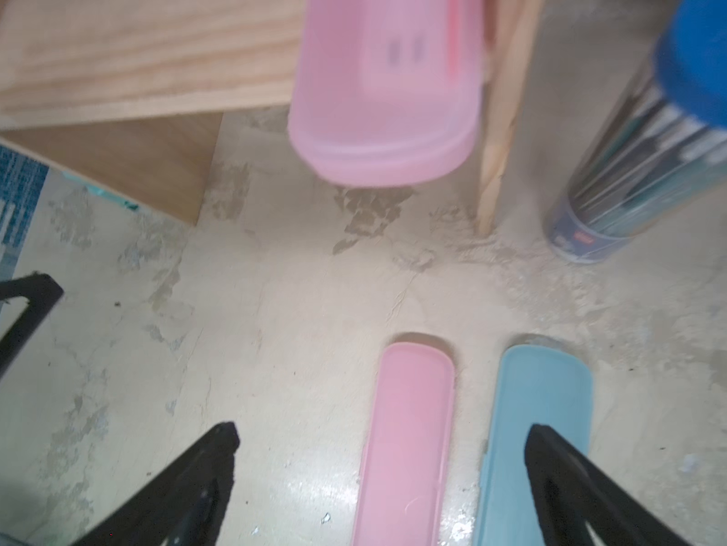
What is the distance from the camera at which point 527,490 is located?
0.261 meters

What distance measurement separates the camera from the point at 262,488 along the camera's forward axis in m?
0.334

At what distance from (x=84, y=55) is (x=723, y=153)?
36.2 centimetres

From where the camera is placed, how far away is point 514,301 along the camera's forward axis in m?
0.299

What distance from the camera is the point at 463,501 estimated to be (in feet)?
0.913

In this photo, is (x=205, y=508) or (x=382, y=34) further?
(x=382, y=34)

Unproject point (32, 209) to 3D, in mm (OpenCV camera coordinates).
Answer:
(-605, -108, 594)

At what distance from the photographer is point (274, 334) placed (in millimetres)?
370

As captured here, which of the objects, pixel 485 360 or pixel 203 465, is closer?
pixel 203 465

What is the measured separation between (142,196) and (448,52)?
1.283ft

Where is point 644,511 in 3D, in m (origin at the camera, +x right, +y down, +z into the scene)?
(0.058, 0.045, 0.060)

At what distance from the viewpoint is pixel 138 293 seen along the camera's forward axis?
1.471ft

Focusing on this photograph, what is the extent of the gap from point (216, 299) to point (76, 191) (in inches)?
14.06

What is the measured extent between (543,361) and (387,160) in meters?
0.252

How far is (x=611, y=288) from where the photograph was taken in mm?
275

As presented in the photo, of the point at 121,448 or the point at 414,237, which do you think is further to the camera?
the point at 121,448

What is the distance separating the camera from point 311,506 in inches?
12.43

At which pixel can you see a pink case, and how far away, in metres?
(384,94), 0.114 metres
